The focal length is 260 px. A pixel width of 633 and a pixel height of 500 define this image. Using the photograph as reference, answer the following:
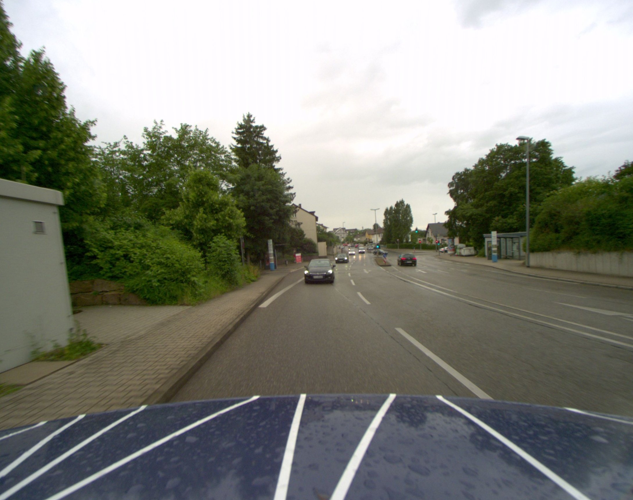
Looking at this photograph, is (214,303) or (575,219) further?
(575,219)

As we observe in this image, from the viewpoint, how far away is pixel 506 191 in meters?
40.2

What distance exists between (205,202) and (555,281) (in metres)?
20.2

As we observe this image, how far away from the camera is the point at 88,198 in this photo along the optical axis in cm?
872

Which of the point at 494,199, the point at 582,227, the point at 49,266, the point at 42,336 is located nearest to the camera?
the point at 42,336

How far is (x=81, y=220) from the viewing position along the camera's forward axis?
8.15 m

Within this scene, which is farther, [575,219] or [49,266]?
[575,219]

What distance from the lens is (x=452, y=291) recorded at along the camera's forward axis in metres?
12.1

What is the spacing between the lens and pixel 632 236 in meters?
13.7

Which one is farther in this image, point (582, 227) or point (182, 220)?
point (582, 227)

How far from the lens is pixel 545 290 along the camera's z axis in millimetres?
12335

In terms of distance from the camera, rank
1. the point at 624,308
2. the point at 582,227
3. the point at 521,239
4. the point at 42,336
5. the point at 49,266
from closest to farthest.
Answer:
the point at 42,336 < the point at 49,266 < the point at 624,308 < the point at 582,227 < the point at 521,239

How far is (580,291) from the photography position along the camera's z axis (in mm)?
11681

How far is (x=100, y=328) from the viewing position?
236 inches

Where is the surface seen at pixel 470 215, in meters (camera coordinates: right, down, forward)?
(24.03, -5.35, 43.37)

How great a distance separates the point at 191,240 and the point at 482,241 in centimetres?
4540

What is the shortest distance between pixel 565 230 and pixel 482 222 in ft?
90.3

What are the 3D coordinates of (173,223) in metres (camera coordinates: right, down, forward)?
(-7.83, -1.44, 14.11)

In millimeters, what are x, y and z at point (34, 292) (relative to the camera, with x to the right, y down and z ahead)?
(-4525, 673, 3969)

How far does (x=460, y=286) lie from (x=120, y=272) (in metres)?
15.0

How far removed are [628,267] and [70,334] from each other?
2163cm

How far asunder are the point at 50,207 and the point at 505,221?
46.7m

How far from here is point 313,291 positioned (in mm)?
13249
